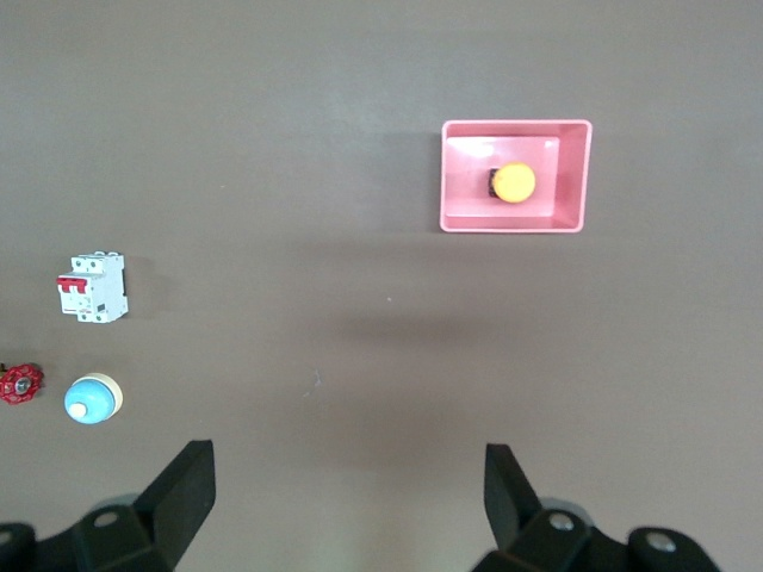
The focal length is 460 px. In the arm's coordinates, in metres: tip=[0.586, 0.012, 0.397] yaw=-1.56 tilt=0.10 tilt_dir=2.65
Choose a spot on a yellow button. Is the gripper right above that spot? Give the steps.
Yellow button: pixel (513, 179)
Going straight down, the gripper lands at: (388, 268)
Offset right in the image ~ 0.125 m
Offset up in the image ~ 0.102 m
Image right, in the arm's axes = (cos(yaw), sin(yaw)) = (cos(-1.56), sin(-1.56)) = (0.011, -1.000)
Image up, in the arm's axes = (-sin(yaw), cos(yaw)) = (1.000, 0.011)
Move = offset right * image right + offset up * image up = 0.125 * (0.011, -1.000) + 0.102 * (1.000, 0.011) = (0.103, -0.124) m
Goal = tip + move = (0.586, 0.012) + (0.103, -0.124) = (0.689, -0.112) m
Length of the move = sqrt(0.103**2 + (-0.124)**2) = 0.161 m
Lined up (within 0.02 m)? 0.161 >= 0.02, so no
